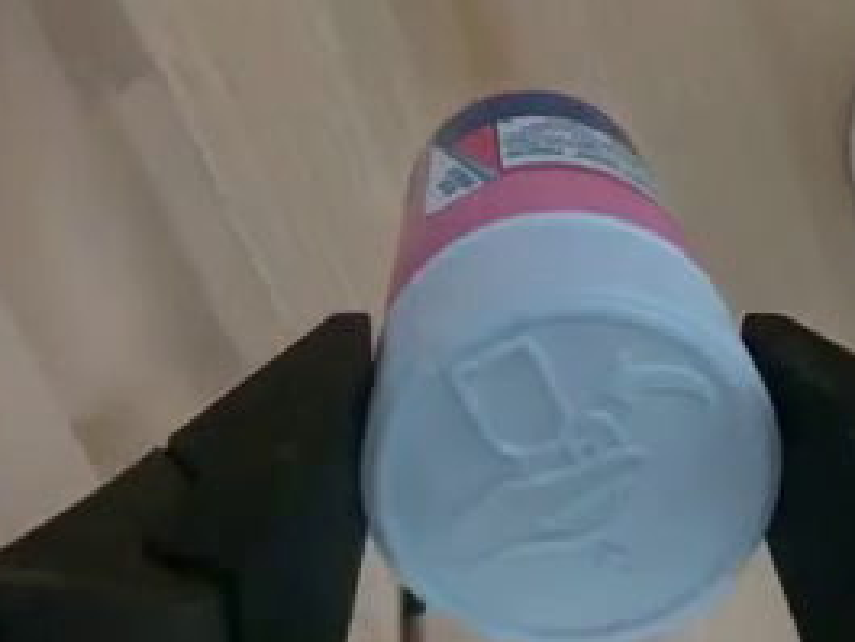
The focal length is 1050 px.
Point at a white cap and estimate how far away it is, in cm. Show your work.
Pixel: (575, 427)
Endpoints: (372, 430), (772, 430)
Span in pixels = 772 - 372 = 400 px
True span ≈ 3.5 cm
Distance from the camera = focal length · true span / span in pixels = 1050 · 3.5 / 400 = 9.2 cm
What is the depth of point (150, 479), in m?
0.07
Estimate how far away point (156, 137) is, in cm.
26.1
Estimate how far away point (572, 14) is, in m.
0.21
